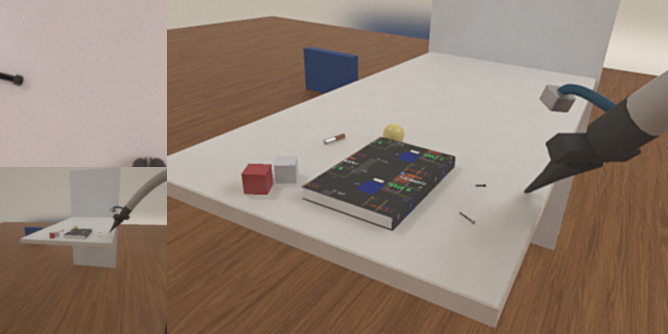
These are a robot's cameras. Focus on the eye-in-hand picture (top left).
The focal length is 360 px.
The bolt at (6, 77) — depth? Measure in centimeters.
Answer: approx. 15.3 cm
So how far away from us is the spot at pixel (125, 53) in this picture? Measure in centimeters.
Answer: approx. 14.9 cm
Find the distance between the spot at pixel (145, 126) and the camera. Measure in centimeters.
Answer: approx. 13.9 cm
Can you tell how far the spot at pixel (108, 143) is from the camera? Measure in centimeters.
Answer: approx. 14.0 cm
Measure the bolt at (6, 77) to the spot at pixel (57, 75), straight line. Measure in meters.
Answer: approx. 0.021 m
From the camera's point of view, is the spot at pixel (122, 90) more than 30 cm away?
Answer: no
